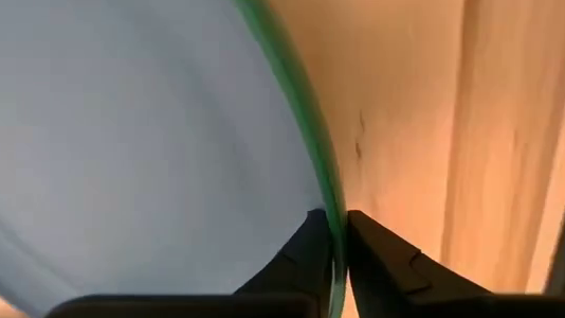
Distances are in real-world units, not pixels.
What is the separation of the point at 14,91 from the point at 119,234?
7.2cm

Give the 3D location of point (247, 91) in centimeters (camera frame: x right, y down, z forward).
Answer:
(-1.2, -2.4, 12.4)

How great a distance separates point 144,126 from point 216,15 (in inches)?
2.09

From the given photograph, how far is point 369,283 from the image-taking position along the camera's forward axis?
7.5 centimetres

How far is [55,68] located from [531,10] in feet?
0.611

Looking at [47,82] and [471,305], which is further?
[47,82]

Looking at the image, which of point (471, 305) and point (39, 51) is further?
point (39, 51)

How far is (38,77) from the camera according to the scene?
5.57 inches

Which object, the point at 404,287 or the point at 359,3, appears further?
the point at 359,3

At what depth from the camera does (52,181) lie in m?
0.160

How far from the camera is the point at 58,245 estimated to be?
0.569ft

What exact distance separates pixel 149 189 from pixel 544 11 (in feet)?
0.573

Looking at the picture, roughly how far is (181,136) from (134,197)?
1.55 inches

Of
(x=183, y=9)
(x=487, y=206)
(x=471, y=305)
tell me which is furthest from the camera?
(x=487, y=206)

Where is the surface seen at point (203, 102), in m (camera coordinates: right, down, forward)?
(-0.029, -0.021, 0.129)

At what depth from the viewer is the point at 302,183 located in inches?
5.03

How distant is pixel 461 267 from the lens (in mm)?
174

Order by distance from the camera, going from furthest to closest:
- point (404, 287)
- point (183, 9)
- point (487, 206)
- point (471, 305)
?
point (487, 206) → point (183, 9) → point (404, 287) → point (471, 305)

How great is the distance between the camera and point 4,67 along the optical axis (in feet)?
0.468

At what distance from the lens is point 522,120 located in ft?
0.467

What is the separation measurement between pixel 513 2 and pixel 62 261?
0.234m

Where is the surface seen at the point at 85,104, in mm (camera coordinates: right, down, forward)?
(-78, -22, 142)

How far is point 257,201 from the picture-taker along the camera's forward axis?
0.136 m
